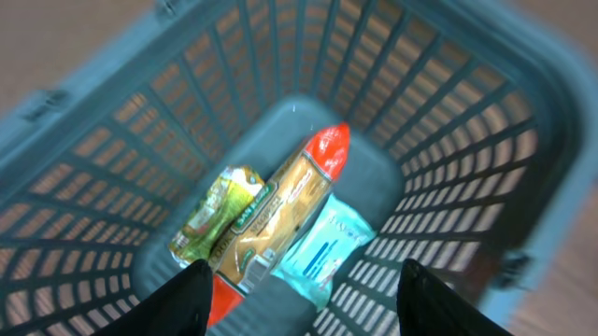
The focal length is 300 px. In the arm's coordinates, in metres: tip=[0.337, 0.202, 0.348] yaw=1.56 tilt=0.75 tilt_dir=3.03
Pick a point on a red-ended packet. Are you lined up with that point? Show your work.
Red-ended packet: at (252, 245)
Where the gripper would land if it went straight down: (275, 262)
Gap right in the image: about -0.028 m
Gap up in the image: about 0.019 m
Image right, in the arm's axes = (cos(yaw), sin(yaw)) = (cos(1.56), sin(1.56)) = (0.011, 1.000)
Image up, in the arm's axes = (-sin(yaw), cos(yaw)) = (-1.000, 0.011)
Move = gap right * image right + gap up * image up = -0.028 * (0.011, 1.000) + 0.019 * (-1.000, 0.011) = (-0.019, -0.028) m
New position = tip + move = (0.337, 0.202) + (-0.019, -0.028) = (0.318, 0.174) m
Length of the move = sqrt((-0.019)^2 + (-0.028)^2) = 0.034 m
Lined up (within 0.02 m)? 0.034 >= 0.02, so no
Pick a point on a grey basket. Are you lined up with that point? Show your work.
Grey basket: at (460, 91)
Where the gripper would land if it went straight down: (275, 262)
Gap right in the image: about 0.165 m
Gap up in the image: about 0.159 m
Image right, in the arm's axes = (cos(yaw), sin(yaw)) = (cos(1.56), sin(1.56)) = (0.011, 1.000)
Image up, in the arm's axes = (-sin(yaw), cos(yaw)) = (-1.000, 0.011)
Move = gap right * image right + gap up * image up = 0.165 * (0.011, 1.000) + 0.159 * (-1.000, 0.011) = (-0.157, 0.167) m
New position = tip + move = (0.337, 0.202) + (-0.157, 0.167) = (0.180, 0.369) m
Length of the move = sqrt((-0.157)^2 + 0.167^2) = 0.229 m
Lined up (within 0.02 m)? 0.229 >= 0.02, so no
